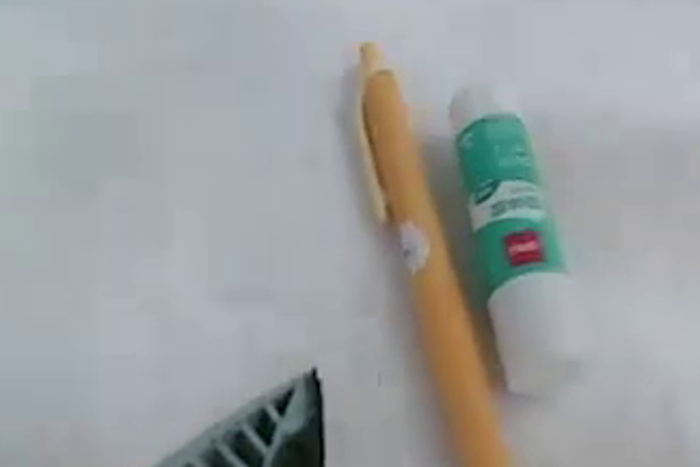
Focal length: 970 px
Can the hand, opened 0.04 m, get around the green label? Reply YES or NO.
YES

